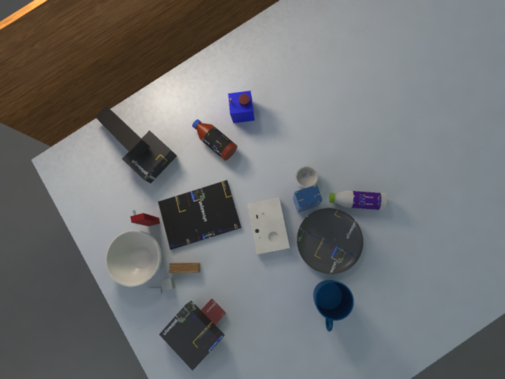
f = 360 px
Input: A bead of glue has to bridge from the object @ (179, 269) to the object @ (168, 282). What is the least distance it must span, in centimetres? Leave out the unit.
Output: 1.5
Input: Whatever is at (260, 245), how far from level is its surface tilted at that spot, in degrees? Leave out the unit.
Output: 0
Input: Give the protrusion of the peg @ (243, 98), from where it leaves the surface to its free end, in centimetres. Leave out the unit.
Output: 1.7
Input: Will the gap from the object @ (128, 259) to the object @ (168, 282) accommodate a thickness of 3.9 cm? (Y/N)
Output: N
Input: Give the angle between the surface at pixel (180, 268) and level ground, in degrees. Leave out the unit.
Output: 0
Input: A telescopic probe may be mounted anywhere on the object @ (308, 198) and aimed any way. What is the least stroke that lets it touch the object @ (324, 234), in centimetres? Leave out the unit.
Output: 1.1
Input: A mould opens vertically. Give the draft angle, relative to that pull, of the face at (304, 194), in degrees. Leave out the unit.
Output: 90
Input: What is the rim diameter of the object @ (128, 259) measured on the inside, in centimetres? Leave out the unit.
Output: 15.2
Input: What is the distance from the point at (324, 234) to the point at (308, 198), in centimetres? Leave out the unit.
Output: 16.2
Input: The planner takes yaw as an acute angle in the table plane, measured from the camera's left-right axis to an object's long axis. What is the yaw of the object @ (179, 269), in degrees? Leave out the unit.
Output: 0
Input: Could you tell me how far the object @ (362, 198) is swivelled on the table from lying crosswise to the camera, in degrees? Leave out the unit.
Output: 5
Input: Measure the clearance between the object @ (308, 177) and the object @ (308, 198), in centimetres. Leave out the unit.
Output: 1.3
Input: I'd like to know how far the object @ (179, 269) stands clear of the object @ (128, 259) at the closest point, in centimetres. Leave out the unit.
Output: 2.6
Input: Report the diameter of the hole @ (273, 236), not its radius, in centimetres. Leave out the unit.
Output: 3.0
